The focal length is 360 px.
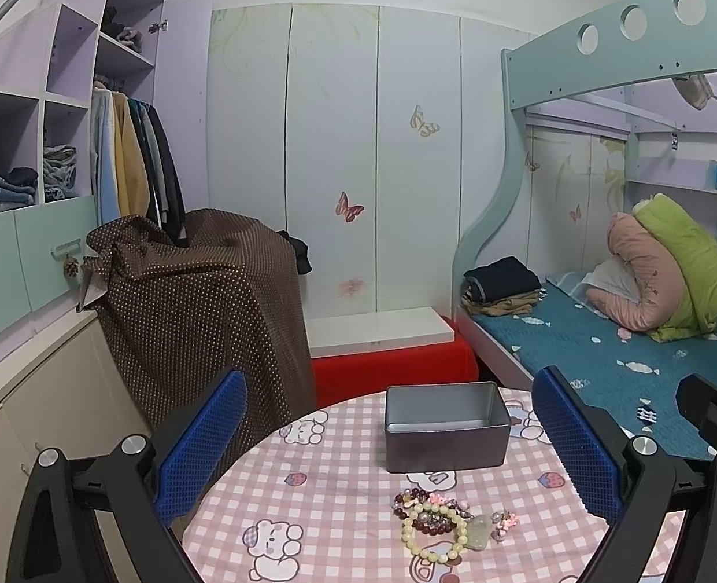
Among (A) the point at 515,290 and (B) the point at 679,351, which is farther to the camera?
(A) the point at 515,290

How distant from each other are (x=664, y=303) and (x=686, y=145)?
3.191 feet

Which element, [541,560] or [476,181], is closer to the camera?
[541,560]

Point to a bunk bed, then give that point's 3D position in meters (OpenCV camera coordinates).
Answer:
(650, 346), at (1.138, 0.240, 1.051)

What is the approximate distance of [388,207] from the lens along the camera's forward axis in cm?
159.4

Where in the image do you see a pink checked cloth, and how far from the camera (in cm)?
(326, 565), 27.2 cm

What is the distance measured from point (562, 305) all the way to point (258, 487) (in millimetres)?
1585

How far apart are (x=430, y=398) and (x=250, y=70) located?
5.007 ft

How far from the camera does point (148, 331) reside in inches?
33.07

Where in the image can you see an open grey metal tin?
(445, 424)

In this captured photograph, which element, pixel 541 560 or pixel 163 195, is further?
pixel 163 195

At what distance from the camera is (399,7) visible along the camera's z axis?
4.228 feet

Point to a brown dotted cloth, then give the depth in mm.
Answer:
(200, 310), 826 mm

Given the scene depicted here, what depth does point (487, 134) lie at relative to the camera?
152.5 cm

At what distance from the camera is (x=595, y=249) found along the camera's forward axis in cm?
176.8

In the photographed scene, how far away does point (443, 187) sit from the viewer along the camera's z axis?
5.215 feet

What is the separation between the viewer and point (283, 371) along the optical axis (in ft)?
3.018

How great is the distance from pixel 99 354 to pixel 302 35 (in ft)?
4.837

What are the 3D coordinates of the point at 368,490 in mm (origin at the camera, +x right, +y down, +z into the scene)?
(7, 230, 370)

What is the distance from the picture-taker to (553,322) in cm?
136.2

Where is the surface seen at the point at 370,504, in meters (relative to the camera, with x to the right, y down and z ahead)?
(0.009, 0.237, 0.348)

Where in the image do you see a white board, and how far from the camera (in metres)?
(379, 328), 1.559 metres
